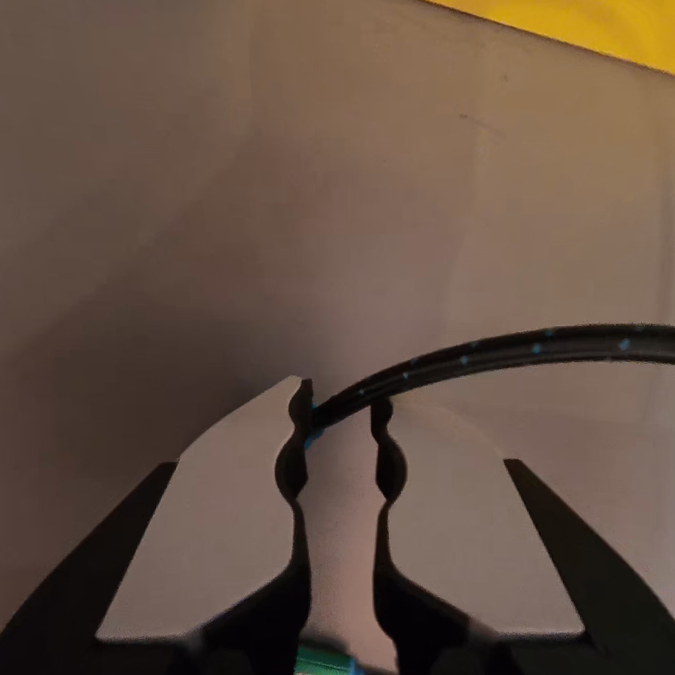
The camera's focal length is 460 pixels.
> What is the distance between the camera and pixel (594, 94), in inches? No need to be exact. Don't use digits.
Nine inches
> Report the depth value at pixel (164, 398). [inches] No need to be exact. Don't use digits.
Seven inches
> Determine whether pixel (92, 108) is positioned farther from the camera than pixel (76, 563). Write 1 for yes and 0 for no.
1
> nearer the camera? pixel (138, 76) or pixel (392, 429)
Pixel (392, 429)
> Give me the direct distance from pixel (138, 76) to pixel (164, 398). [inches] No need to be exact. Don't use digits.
Five inches
